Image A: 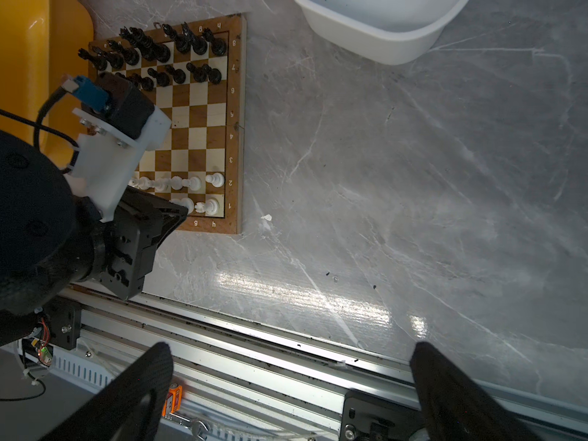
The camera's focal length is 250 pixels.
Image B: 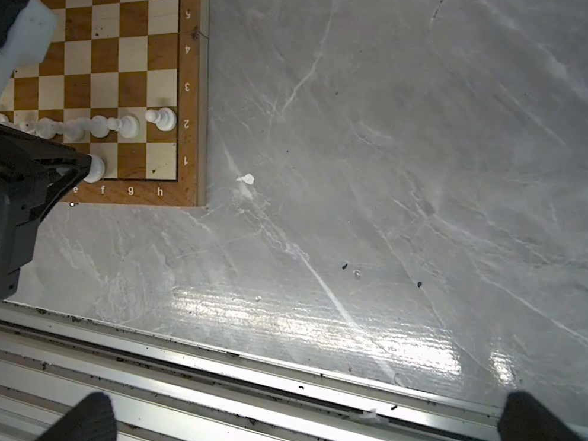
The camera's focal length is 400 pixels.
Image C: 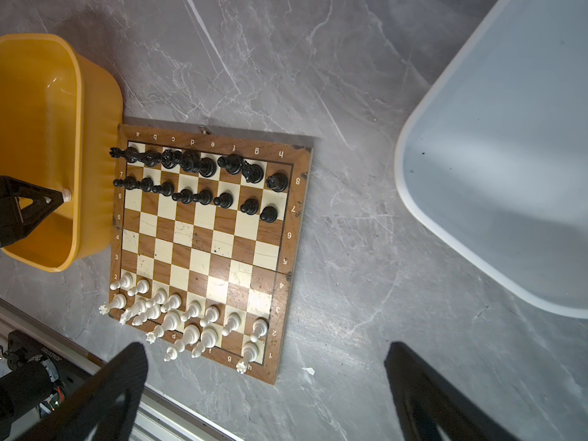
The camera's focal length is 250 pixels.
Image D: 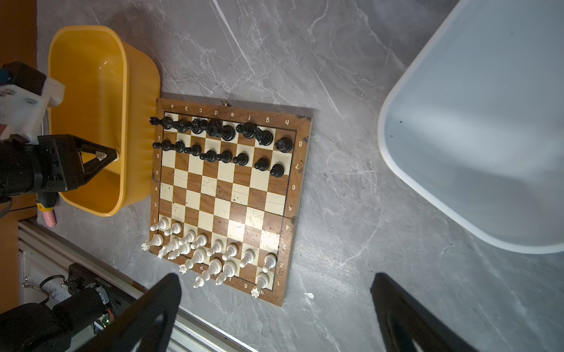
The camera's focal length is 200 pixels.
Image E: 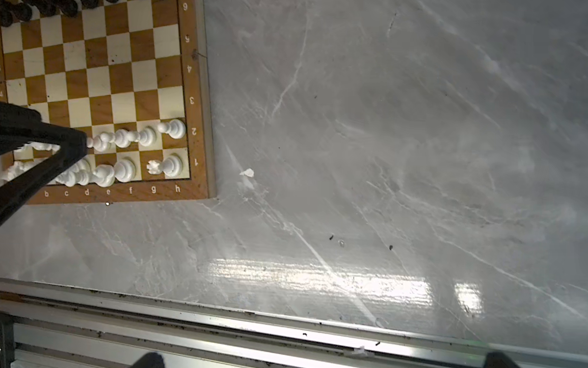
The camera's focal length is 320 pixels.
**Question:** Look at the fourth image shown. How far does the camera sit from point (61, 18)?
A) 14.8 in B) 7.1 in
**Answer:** A

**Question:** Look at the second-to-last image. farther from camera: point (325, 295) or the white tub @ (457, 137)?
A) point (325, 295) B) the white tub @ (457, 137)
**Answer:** A

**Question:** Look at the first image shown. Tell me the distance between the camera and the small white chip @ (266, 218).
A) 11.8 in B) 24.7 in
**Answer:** A

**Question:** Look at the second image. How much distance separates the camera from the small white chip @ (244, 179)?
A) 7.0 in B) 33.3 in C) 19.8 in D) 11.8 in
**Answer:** D

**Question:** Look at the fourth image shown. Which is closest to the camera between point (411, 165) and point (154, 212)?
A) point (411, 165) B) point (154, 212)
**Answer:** A

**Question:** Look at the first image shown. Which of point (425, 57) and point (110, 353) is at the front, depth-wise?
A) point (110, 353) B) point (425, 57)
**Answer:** B

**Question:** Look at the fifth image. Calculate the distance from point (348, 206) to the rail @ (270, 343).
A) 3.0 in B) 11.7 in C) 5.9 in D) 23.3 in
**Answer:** C

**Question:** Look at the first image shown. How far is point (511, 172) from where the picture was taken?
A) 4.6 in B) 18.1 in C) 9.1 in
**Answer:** C

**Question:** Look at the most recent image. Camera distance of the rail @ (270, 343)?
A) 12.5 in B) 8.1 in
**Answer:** A

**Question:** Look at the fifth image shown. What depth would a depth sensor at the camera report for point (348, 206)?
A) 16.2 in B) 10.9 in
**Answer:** B

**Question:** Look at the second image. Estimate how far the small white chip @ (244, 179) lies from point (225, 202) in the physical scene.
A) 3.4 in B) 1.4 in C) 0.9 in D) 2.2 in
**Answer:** C

